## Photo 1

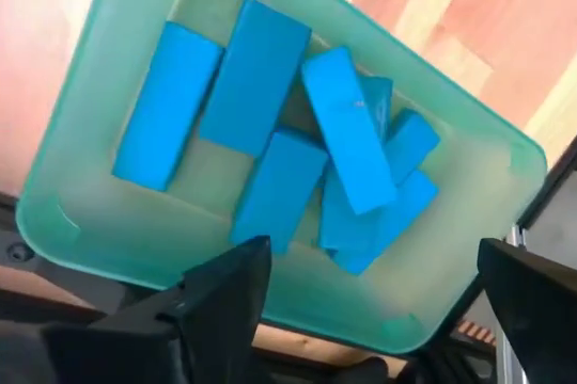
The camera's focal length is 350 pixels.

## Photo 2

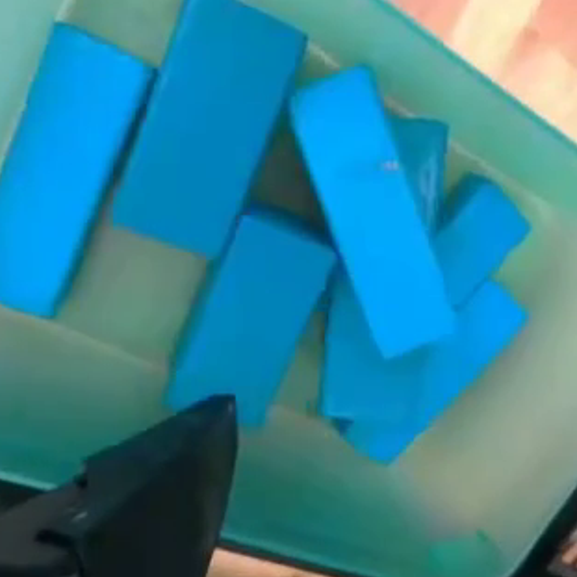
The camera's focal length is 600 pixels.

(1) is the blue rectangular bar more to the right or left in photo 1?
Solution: right
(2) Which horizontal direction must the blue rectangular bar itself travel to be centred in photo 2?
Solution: left
